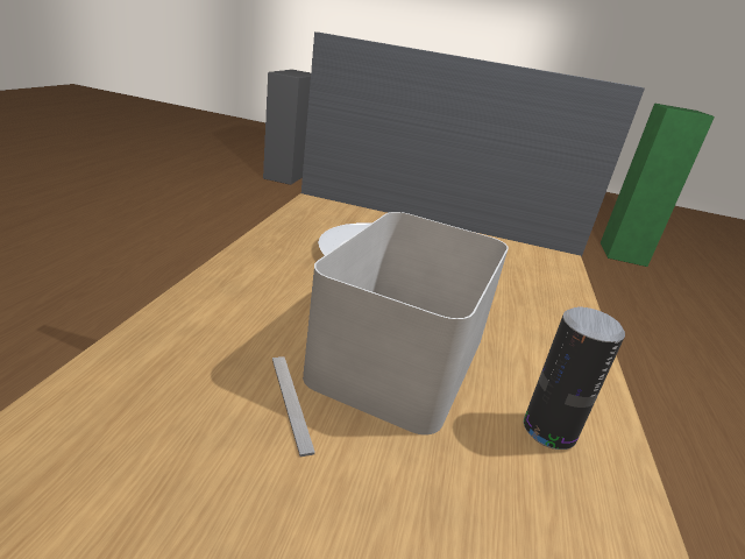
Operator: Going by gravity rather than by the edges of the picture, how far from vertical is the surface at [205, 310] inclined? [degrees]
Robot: 90
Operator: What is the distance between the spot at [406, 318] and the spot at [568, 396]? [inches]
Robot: 6.5
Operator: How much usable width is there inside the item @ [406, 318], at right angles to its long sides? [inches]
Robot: 5.9
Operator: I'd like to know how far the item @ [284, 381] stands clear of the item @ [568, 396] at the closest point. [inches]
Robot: 8.3
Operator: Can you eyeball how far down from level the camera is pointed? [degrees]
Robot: 27
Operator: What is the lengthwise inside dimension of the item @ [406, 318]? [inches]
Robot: 8.5
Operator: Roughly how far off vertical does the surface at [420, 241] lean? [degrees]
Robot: 0
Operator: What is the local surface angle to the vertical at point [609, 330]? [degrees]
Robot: 88
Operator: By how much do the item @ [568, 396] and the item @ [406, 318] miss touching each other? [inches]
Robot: 2.8
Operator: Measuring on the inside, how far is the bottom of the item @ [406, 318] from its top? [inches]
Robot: 5.1
